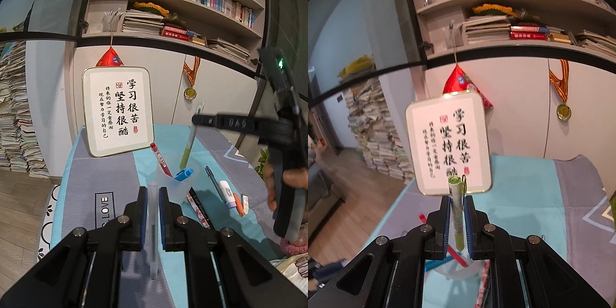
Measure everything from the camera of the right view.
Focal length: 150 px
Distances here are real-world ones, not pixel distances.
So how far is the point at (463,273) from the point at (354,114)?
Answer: 1439 mm
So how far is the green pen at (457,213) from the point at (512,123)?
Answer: 528 mm
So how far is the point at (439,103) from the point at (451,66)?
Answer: 299 mm
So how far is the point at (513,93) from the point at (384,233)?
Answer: 606 mm
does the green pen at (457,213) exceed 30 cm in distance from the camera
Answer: no
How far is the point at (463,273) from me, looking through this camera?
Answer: 150 mm
